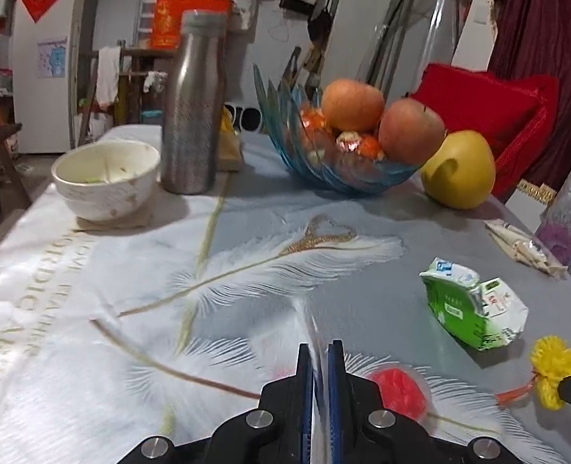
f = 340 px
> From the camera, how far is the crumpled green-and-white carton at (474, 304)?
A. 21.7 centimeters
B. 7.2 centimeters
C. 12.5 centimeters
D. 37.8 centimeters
A. 21.7 centimeters
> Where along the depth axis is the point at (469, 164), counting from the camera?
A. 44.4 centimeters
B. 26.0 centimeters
A. 44.4 centimeters
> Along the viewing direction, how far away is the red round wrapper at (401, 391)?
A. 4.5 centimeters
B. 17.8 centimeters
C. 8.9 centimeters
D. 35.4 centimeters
B. 17.8 centimeters
